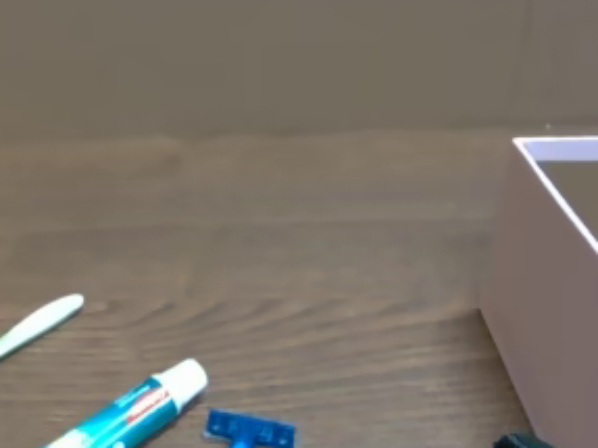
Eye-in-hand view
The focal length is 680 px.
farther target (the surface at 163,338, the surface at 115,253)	The surface at 115,253.
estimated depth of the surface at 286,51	0.584 meters.
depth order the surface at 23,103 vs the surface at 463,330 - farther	The surface at 23,103.
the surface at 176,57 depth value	0.576 meters.
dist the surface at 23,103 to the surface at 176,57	0.147 meters.
